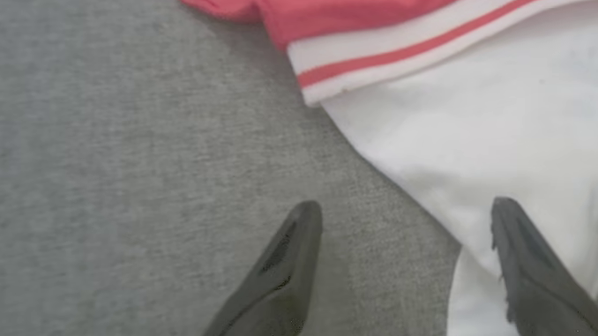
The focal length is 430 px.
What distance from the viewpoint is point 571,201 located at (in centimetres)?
9.1

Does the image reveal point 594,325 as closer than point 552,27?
Yes

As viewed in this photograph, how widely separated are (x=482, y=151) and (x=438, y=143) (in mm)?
11

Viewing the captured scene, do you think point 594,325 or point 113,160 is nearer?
point 594,325

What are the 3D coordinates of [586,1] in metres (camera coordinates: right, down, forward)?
(0.085, -0.050, 0.112)

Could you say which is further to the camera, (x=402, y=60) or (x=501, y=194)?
(x=402, y=60)

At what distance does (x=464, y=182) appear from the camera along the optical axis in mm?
101

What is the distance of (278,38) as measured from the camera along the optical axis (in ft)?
0.362

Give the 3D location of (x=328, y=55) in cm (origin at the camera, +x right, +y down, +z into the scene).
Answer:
(0.7, -2.9, 11.3)

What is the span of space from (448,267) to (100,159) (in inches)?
3.55

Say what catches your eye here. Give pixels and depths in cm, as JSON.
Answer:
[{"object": "sleeve", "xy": [545, 121], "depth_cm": 10.3}]

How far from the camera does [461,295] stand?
101 mm

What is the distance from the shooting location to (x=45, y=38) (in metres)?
0.134

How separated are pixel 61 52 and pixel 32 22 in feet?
0.050

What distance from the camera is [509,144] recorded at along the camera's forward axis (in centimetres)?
10.2

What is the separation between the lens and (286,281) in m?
0.081

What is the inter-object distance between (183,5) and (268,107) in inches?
1.75

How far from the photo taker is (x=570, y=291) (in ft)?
0.219
